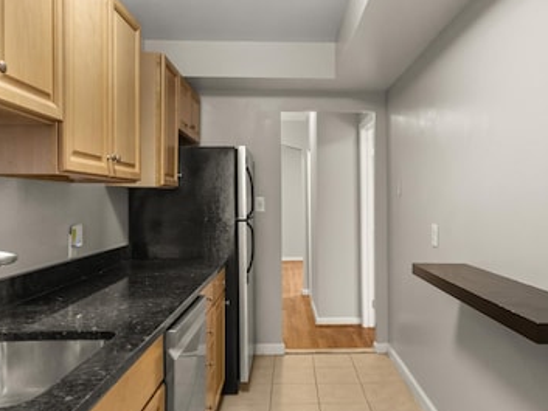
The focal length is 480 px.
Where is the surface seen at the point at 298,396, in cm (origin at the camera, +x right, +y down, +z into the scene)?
(18, 127, 320)

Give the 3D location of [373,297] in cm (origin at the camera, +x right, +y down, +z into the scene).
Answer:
(94, 85, 440)

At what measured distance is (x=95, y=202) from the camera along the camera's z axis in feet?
9.48

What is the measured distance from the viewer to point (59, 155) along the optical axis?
1.70 metres

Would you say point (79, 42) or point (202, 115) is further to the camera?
point (202, 115)

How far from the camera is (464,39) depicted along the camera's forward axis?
2.21 metres

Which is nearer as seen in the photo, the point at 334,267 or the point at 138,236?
the point at 138,236

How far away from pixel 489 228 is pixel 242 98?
8.41 ft

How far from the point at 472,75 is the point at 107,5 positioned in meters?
1.65

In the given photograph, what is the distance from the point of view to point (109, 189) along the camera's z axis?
3114 millimetres

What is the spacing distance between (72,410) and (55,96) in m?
1.05

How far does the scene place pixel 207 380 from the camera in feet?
8.13

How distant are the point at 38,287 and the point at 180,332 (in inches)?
29.9

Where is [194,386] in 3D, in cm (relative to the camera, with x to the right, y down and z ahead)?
(-33, 76, 207)

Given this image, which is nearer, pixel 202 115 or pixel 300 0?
pixel 300 0

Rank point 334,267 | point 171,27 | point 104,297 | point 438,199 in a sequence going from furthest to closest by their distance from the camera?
1. point 334,267
2. point 171,27
3. point 438,199
4. point 104,297

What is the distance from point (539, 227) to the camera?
5.14 feet

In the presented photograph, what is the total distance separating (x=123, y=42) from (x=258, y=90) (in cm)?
179

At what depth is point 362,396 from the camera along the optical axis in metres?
3.16

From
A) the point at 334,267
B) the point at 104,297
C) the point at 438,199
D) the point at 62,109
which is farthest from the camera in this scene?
the point at 334,267

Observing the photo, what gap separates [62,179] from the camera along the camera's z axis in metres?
2.18

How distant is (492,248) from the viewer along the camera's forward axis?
1.93 meters

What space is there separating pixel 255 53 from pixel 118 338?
8.72 feet
